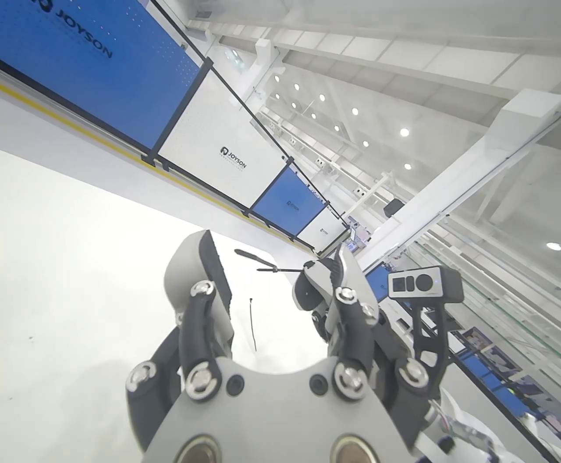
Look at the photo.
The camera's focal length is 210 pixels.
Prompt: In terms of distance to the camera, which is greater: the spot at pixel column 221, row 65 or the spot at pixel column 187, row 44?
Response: The spot at pixel column 221, row 65.

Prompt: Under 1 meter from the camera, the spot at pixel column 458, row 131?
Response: No

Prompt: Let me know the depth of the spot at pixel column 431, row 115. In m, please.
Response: Its depth is about 3.13 meters.

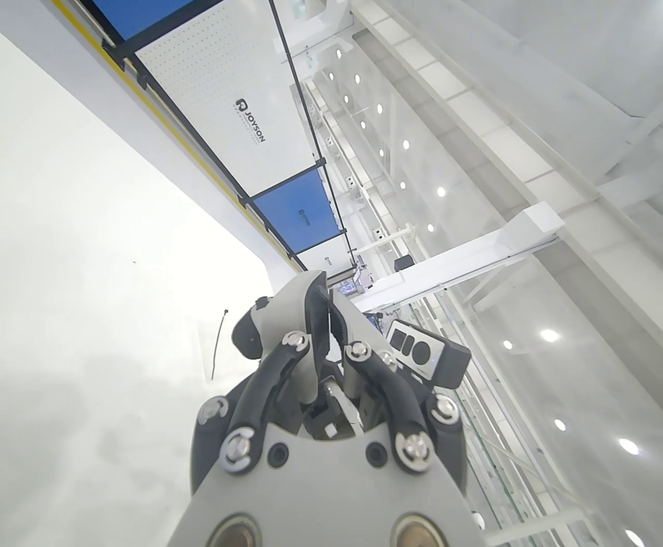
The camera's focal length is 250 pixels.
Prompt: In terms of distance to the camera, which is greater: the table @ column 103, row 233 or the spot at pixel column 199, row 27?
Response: The spot at pixel column 199, row 27.

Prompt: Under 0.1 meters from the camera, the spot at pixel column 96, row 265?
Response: No

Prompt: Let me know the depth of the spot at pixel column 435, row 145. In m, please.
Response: Its depth is about 3.94 meters.

